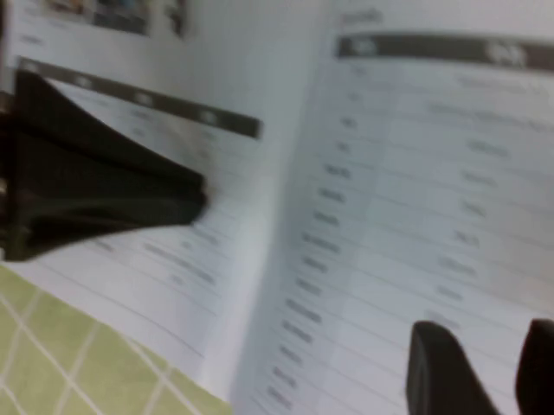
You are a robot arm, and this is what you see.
Q1. How far is the page at pixel 415,199 from where the picture was taken? Answer in cm. Digits only.
A1. 15.5

Q2. Give me the range from the camera to the spot at 144,114. Answer in cm. Digits only.
A2. 23.9

Q3. Tell me if the spot at 24,200 is nearer to the camera than 7cm.
A3. no

Q4. From where this photo was taken, how far away is the spot at 355,295? Answer in cm. Digits only.
A4. 16.5

Q5. Could you estimate how far the spot at 288,265 is from the camera? Answer in cm. Digits only.
A5. 18.9

Q6. quick q: the spot at 321,295 farther from cam than the spot at 197,254?
A6. no

